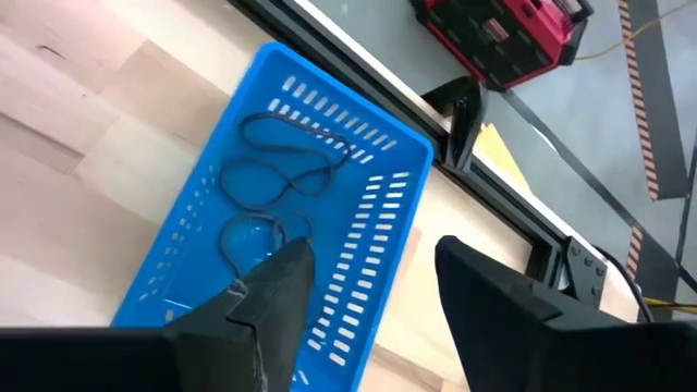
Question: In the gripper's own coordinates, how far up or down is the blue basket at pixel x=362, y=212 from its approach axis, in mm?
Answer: 41 mm down

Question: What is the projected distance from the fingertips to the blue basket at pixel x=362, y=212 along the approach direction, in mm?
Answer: Roughly 123 mm

